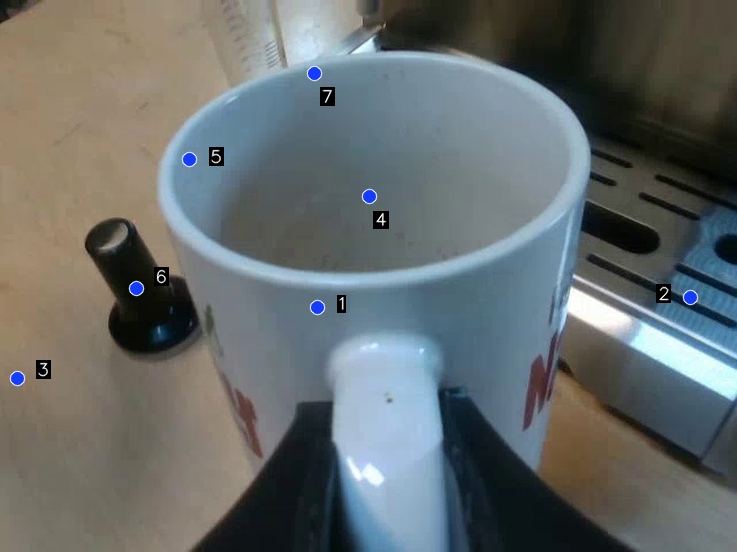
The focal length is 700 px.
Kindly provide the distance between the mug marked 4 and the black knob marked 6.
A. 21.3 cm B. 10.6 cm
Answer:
A.
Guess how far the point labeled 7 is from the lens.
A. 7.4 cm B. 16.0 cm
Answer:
B.
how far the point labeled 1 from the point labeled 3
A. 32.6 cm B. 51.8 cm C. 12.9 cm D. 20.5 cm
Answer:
A.
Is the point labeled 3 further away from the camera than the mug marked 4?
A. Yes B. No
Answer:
A.
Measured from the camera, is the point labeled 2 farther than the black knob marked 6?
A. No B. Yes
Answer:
A.
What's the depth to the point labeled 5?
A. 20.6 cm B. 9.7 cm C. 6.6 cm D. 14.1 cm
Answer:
D.
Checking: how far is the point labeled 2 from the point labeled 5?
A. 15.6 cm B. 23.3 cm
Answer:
B.
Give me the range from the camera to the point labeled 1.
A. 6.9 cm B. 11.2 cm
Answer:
B.
